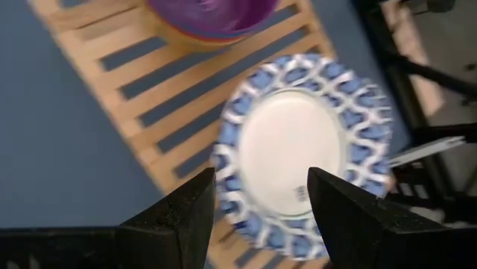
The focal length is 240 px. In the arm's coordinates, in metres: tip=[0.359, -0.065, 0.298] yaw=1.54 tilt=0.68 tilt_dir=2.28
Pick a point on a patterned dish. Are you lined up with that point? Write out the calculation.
Patterned dish: pixel (307, 119)
Going straight down, the gripper lands at: (179, 169)
Offset right in the image ≈ 0.133 m
Offset up in the image ≈ 0.053 m
Image right, in the arm's axes = (cos(yaw), sin(yaw)) = (cos(1.54), sin(1.54)) = (0.031, 1.000)
Image up, in the arm's axes = (-sin(yaw), cos(yaw)) = (-1.000, 0.031)
Move = offset right × image right + offset up × image up = 0.133 × (0.031, 1.000) + 0.053 × (-1.000, 0.031) = (-0.049, 0.135) m
New position = tip + move = (0.359, -0.065) + (-0.049, 0.135) = (0.310, 0.070) m
Length of the move = √((-0.049)² + 0.135²) = 0.144 m
Lined up (within 0.02 m)? 0.144 ≥ 0.02, so no
